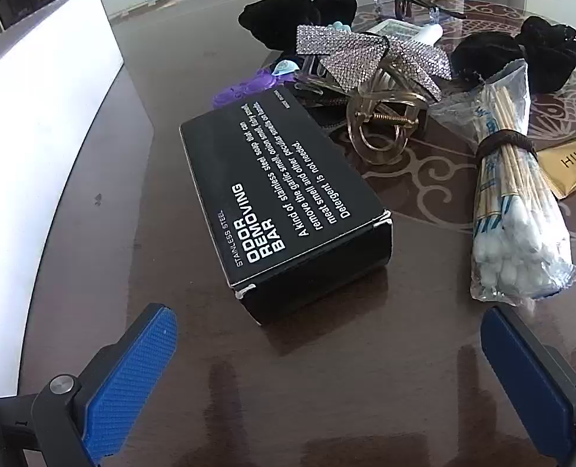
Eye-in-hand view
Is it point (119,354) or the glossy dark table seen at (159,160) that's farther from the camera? the glossy dark table seen at (159,160)
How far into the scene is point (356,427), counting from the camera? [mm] 108 mm
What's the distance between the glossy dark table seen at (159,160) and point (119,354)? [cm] 15.4 cm
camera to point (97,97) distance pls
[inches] 10.8 in
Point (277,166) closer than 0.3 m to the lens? yes
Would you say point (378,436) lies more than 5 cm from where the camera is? yes
